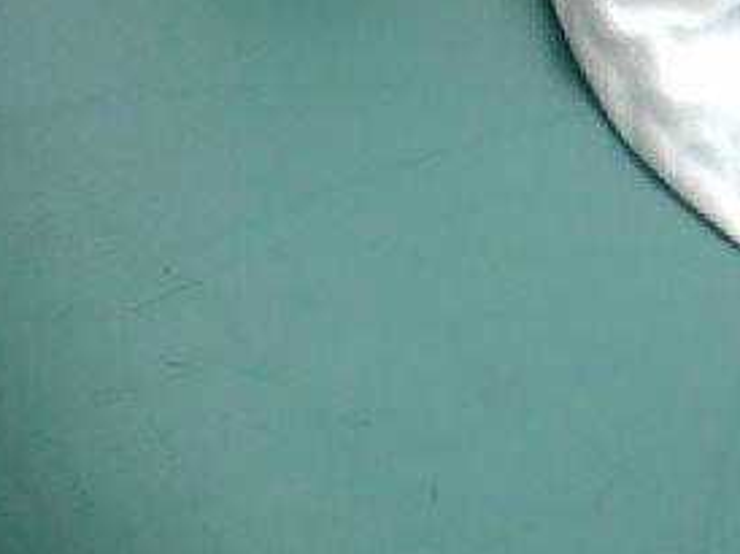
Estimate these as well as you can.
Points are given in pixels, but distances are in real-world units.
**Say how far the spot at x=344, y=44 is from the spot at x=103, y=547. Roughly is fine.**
Estimated: 14 cm.

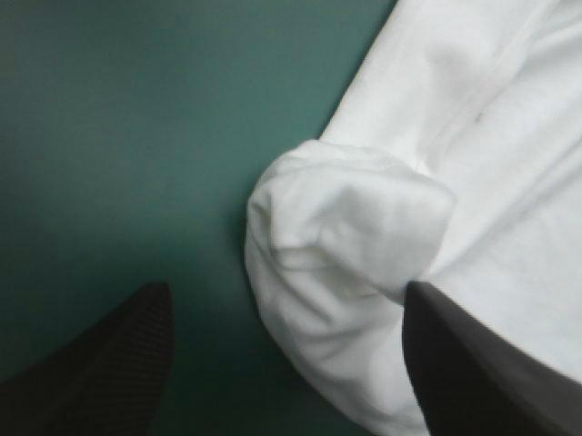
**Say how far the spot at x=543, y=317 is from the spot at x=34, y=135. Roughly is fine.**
Estimated: 20 cm.

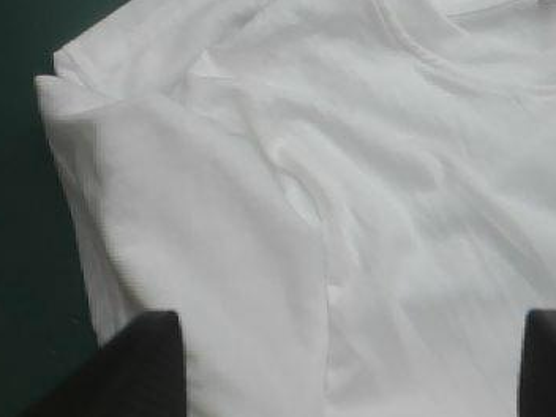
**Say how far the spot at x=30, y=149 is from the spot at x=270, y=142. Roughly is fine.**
Estimated: 10 cm.

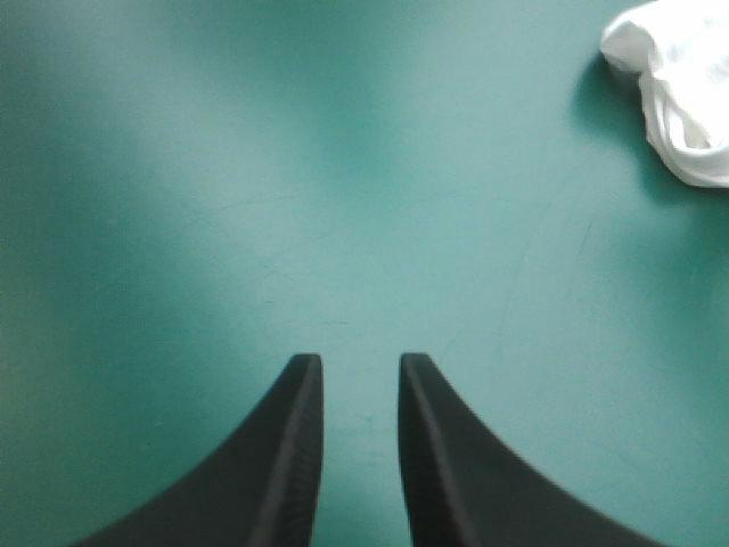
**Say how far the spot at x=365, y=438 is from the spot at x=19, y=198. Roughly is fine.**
Estimated: 26 cm.

